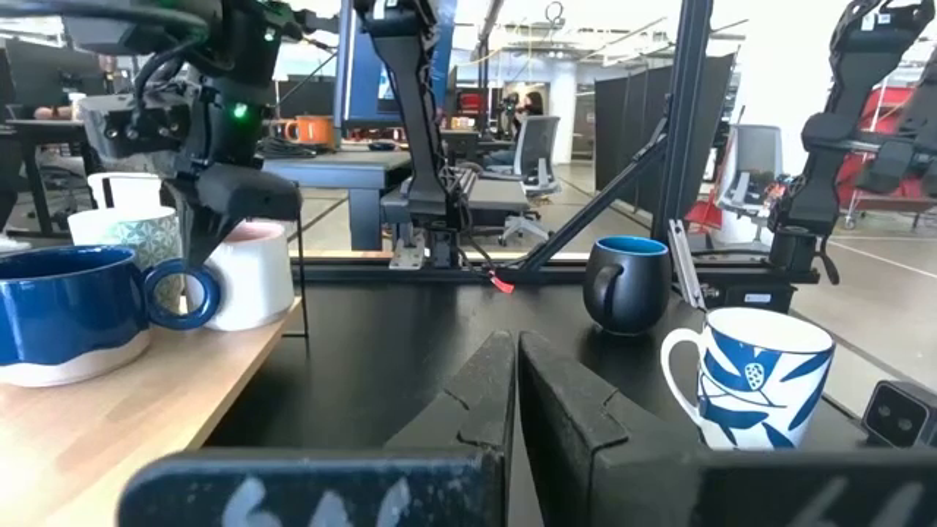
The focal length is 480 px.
L/R offset to the dark blue mug at (65,316): 30.9 centimetres left
L/R offset to the blue-and-white leaf-print mug at (763,372): 18.5 centimetres right
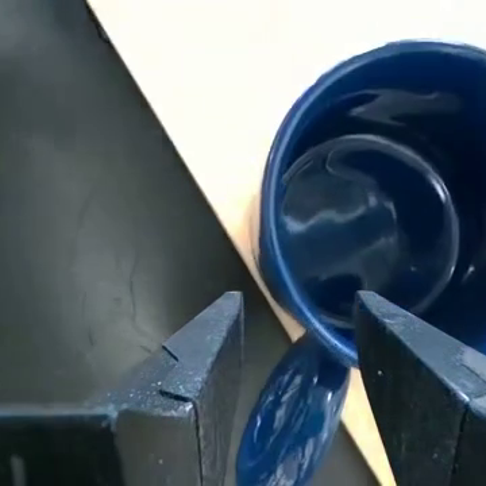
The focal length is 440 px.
L/R offset to the dark blue mug at (432,203): 6.4 centimetres right
